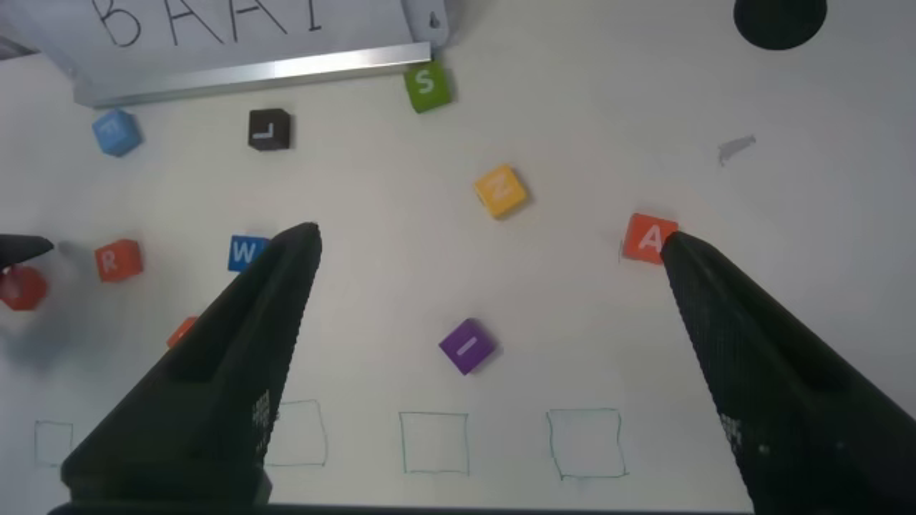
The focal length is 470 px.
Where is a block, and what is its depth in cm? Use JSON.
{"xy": [116, 129], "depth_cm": 40.3}
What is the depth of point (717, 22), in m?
0.334
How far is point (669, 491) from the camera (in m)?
0.316
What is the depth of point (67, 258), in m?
0.423
